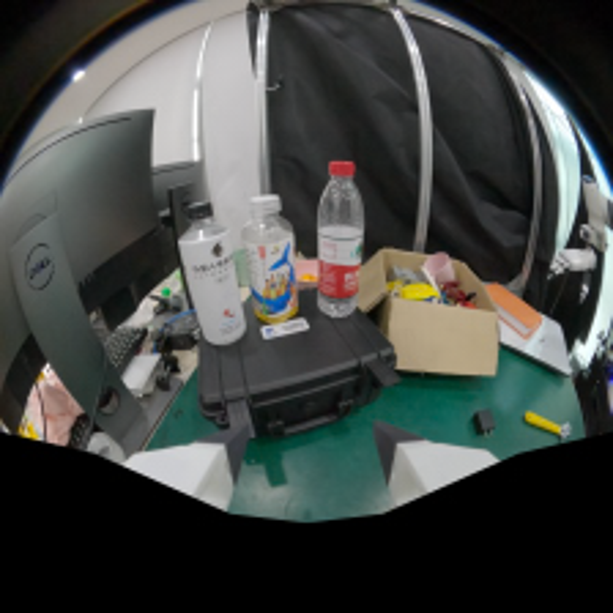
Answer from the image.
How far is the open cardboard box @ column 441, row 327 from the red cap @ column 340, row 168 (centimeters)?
approx. 31.1 centimeters
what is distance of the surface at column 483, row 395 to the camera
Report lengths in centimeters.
approx. 34.5 centimeters
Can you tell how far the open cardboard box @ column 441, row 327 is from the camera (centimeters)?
approx. 37.8 centimeters
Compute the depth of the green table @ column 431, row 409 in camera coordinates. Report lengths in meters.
approx. 0.344 meters
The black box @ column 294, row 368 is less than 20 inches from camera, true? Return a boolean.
true
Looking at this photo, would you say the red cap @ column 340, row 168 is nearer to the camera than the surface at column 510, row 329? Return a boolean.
true
